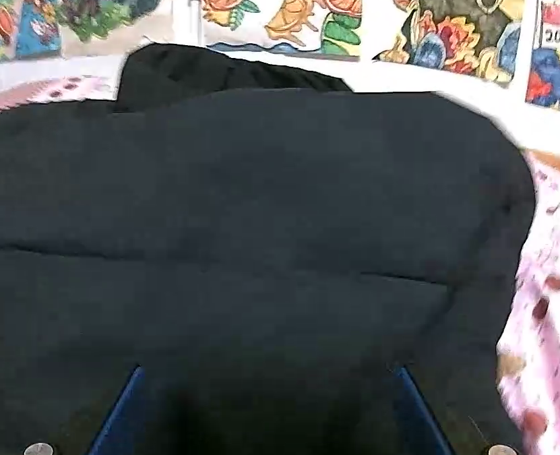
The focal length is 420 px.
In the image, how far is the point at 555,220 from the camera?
1.044ft

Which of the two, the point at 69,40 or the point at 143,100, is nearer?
the point at 143,100

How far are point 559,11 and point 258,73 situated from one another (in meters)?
0.515

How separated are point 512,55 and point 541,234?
0.404 metres

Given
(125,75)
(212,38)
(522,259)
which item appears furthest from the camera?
(212,38)

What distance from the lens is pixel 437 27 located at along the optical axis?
22.27 inches

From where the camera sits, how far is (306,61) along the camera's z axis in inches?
25.12

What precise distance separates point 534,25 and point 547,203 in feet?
1.219

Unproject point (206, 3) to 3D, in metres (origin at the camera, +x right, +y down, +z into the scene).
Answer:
(-0.119, -0.378, 0.620)

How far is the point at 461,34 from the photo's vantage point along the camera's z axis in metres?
0.559

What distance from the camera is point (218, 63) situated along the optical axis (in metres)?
0.402

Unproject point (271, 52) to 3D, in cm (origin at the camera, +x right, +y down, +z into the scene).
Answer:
(-1.2, -28.8, 64.4)

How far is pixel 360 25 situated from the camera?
593 mm

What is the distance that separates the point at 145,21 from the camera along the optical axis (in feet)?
2.142

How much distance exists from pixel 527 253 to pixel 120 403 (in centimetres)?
30.1

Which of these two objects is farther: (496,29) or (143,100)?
(496,29)

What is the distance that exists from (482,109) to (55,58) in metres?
0.806

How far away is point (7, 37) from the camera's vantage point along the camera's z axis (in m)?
0.712

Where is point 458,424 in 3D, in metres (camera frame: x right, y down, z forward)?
(0.041, 0.044, 0.081)

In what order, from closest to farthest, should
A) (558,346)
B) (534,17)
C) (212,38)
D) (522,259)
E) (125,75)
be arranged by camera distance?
(558,346), (522,259), (125,75), (534,17), (212,38)

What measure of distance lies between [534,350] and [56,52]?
2.935 ft

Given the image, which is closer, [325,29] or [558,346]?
[558,346]

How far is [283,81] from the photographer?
0.388 m
